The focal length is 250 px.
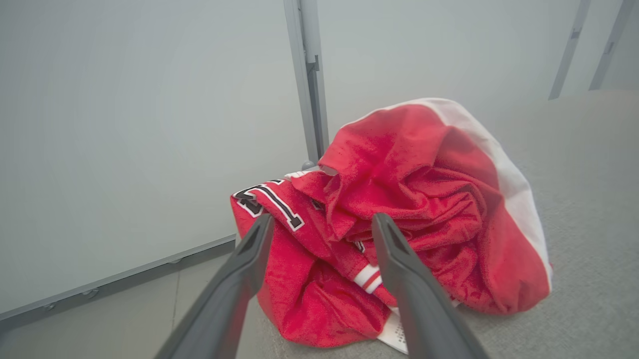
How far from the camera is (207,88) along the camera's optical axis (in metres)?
0.538

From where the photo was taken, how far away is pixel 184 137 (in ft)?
1.867

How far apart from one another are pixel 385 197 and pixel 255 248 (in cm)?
9.8

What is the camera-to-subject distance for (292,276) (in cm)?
16.0

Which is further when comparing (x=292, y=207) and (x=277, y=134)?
(x=277, y=134)

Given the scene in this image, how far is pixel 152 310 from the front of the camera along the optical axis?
654 millimetres

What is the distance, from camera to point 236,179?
0.667 m

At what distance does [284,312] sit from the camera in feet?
0.514

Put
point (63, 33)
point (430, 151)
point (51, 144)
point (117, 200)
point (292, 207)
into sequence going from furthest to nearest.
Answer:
point (117, 200) → point (51, 144) → point (63, 33) → point (292, 207) → point (430, 151)

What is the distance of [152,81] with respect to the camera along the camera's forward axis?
1.623 ft

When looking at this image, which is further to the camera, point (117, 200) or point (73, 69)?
point (117, 200)

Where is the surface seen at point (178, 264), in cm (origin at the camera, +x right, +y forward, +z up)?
(-45.9, 79.4, -20.9)

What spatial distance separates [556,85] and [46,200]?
1679 millimetres

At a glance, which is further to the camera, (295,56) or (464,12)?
(464,12)

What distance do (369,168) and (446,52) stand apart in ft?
2.462

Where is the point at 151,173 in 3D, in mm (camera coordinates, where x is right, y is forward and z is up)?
(-402, 579, 64)

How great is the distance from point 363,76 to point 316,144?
8.70 inches

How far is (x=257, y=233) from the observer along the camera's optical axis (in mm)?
92

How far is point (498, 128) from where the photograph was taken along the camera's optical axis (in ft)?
1.361

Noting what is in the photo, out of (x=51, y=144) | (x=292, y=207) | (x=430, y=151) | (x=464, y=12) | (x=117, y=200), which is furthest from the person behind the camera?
(x=464, y=12)

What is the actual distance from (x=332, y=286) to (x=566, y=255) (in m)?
0.192

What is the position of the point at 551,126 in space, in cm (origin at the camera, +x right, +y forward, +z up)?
(37.9, 38.5, 12.0)

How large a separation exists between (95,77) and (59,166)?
0.214 metres
